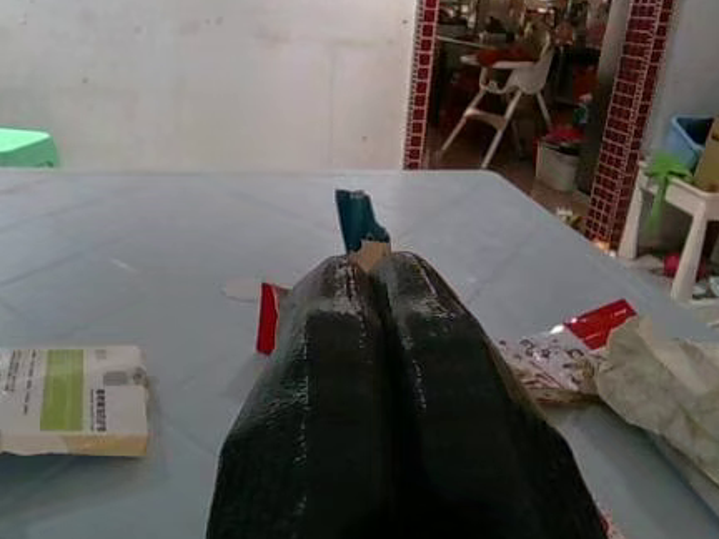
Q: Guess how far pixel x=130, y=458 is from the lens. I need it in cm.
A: approx. 35.8 centimetres
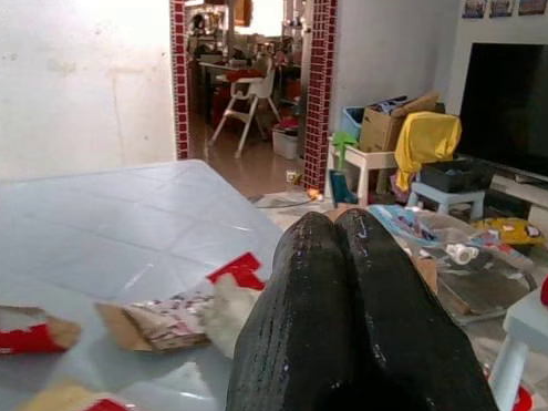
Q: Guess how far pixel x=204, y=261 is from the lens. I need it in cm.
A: approx. 54.9 centimetres
